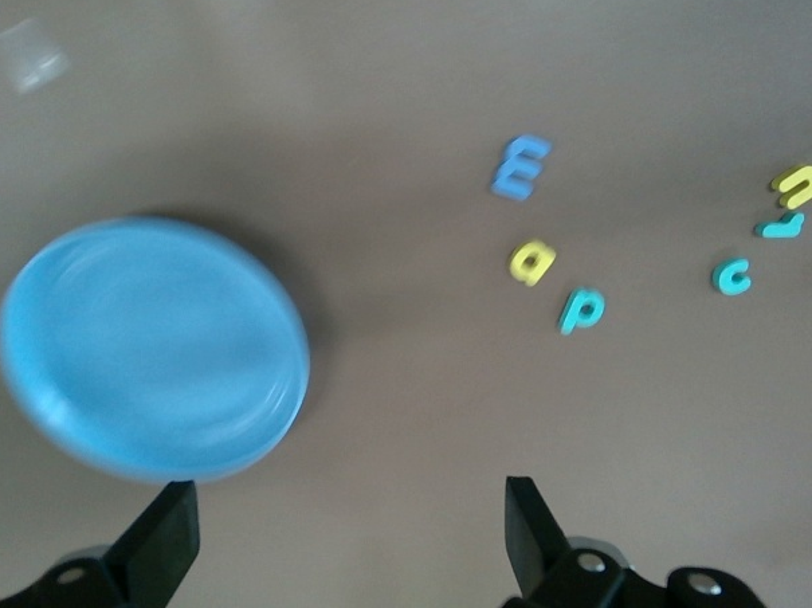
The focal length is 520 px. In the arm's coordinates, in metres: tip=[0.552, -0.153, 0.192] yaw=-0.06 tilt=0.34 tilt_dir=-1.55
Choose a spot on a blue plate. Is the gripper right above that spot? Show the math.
Blue plate: pixel (153, 346)
Spot straight below the gripper: (360, 258)
Offset right in the image: about -0.147 m
Offset up in the image: about -0.059 m
Image right, in the arm's axes = (cos(yaw), sin(yaw)) = (cos(-0.06), sin(-0.06)) = (0.998, -0.060)
Image up, in the arm's axes = (-sin(yaw), cos(yaw)) = (0.060, 0.998)
Move = offset right * image right + offset up * image up = -0.147 * (0.998, -0.060) + (-0.059) * (0.060, 0.998) = (-0.150, -0.050) m
Goal = tip + move = (0.552, -0.153) + (-0.150, -0.050) = (0.402, -0.203) m
Distance to move = sqrt((-0.150)^2 + (-0.050)^2) = 0.158 m
Lined up (within 0.02 m)? 0.158 >= 0.02, so no
